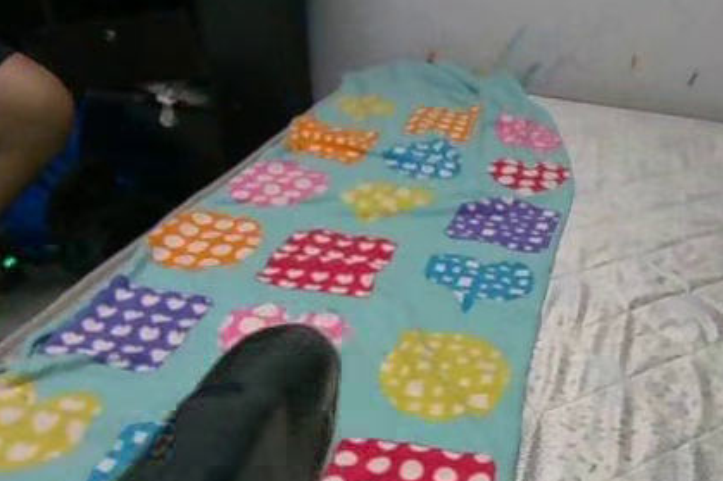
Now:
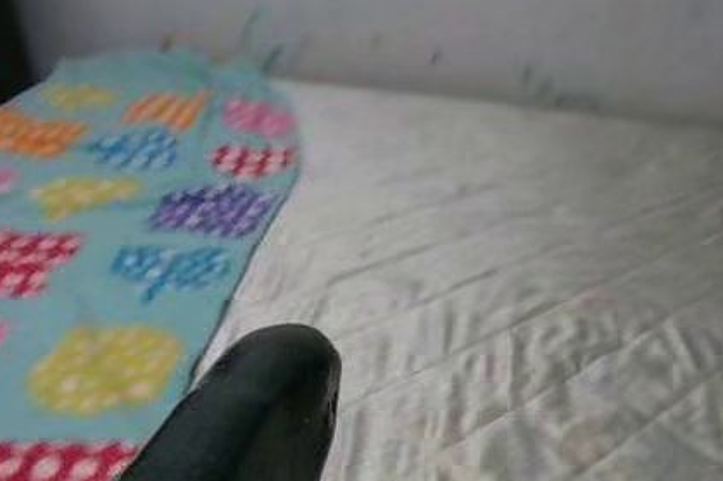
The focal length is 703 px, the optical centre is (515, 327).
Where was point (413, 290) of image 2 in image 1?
[718, 322]
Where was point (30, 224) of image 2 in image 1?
[348, 226]
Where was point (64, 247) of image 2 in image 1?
[382, 250]
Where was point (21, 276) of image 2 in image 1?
[351, 276]
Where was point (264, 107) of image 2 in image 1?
[531, 123]
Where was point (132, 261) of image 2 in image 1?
[442, 268]
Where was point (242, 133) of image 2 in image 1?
[515, 147]
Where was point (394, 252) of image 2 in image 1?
[689, 280]
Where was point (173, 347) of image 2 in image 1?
[500, 360]
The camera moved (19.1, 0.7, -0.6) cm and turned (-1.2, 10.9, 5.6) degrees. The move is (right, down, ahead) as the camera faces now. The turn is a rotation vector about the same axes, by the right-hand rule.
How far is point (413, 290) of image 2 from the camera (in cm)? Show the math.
Same point in image 1: (718, 322)
Lens distortion: small
Corrected for the turn = (718, 322) rotated by (1.2, -10.9, -5.6) degrees = (577, 295)
Shift in x = 577 - 413 = 164 px
Pixels from centre = 577 - 515 = 62 px
Depth = (focal length · move right - pixels from centre · move ahead) / shift = (703 · 19.1 - 62 · (-0.6)) / 164 = (13427.3 - (-37.2)) / 164 = 13464.5 / 164 = 82.1 cm
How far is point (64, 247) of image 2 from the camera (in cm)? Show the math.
Same point in image 1: (382, 250)
Lens distortion: small
Corrected for the turn = (382, 250) rotated by (1.2, -10.9, -5.6) degrees = (228, 251)
Shift in x = 228 - 64 = 164 px
Pixels from centre = 228 - 515 = -287 px
Depth = (focal length · move right - pixels from centre · move ahead) / shift = (703 · 19.1 - (-287) · (-0.6)) / 164 = (13427.3 - 172.2) / 164 = 13255.1 / 164 = 80.8 cm
